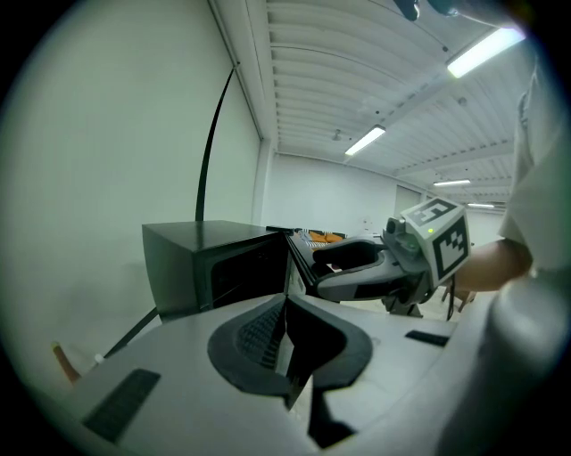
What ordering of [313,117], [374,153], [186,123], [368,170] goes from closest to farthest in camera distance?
1. [186,123]
2. [313,117]
3. [374,153]
4. [368,170]

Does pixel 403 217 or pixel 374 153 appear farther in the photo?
pixel 374 153

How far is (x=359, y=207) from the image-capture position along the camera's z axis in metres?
3.95

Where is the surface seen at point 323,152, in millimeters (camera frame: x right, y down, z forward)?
(1120, -2222, 3568)

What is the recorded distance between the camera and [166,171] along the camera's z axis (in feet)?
1.98

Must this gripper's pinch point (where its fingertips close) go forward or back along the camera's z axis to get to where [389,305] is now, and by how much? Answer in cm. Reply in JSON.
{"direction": "forward", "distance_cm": 3.4}

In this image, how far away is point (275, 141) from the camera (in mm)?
2952

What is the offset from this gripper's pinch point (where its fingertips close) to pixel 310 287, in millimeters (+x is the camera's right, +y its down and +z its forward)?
(20, 14, 35)

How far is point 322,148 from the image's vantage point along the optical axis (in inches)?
132.52

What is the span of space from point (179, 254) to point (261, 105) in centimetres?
230.6

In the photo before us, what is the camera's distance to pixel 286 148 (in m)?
3.54

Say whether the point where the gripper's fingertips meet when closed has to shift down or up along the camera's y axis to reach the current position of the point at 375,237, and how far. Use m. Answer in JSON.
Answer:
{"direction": "up", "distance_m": 0.039}

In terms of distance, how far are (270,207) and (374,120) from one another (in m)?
3.20

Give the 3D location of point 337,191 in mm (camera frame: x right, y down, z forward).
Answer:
(1598, -1114, 3873)

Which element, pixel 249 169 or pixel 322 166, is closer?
pixel 249 169

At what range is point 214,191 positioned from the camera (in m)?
1.19

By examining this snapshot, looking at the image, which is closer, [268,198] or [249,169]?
[249,169]

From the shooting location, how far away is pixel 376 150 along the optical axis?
278.4cm

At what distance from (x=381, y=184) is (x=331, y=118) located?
3.05 metres

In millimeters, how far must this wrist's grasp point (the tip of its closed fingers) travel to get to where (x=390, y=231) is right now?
154

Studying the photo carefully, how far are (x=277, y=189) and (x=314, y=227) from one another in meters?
1.57

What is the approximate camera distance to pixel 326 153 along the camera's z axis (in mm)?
3573

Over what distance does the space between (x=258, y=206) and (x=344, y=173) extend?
2.89 meters

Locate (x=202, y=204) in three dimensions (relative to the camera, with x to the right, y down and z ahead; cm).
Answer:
(-69.4, -20.2, 101.8)

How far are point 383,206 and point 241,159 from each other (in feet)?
14.85

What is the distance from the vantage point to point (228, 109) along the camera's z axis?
1.05m

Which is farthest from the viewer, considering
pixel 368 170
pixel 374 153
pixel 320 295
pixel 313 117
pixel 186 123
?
pixel 368 170
